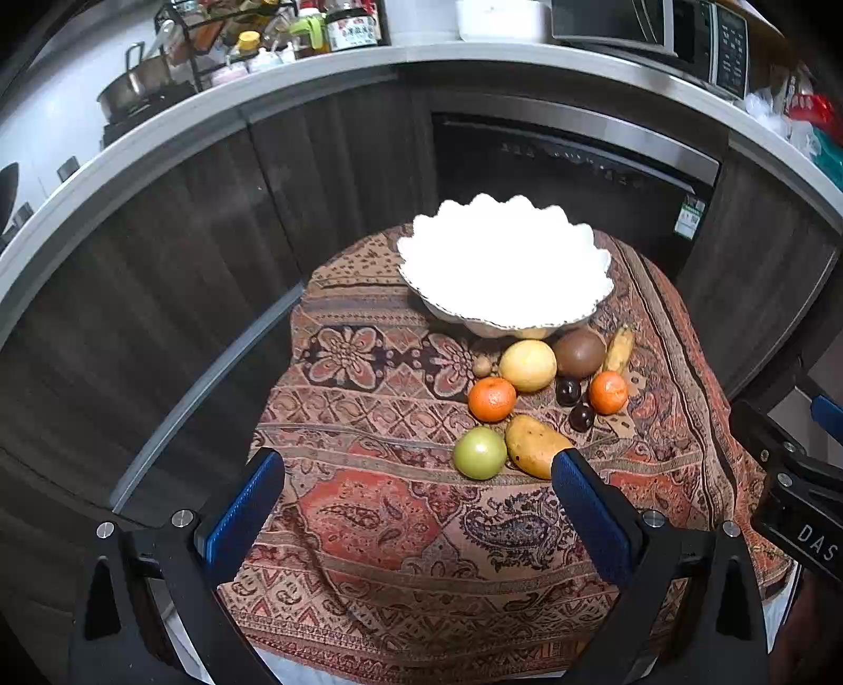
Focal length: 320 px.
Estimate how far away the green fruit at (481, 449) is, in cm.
27.9
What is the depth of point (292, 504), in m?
0.283
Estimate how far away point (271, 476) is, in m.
0.097
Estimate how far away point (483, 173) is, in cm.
62.0
